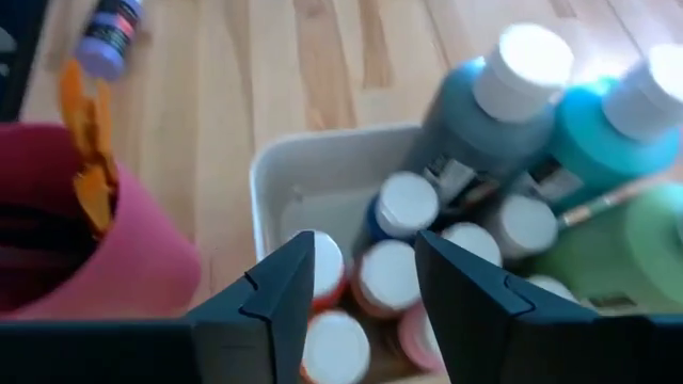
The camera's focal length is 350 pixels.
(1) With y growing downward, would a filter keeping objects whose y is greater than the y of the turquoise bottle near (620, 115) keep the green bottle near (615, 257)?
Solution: yes
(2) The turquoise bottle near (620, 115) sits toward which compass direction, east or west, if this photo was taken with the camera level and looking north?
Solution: east
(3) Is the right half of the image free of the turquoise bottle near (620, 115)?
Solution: no
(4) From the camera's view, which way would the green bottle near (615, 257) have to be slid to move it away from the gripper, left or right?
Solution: right
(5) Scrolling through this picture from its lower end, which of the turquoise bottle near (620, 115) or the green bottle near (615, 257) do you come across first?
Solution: the green bottle
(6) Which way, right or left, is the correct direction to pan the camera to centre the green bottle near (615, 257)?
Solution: right
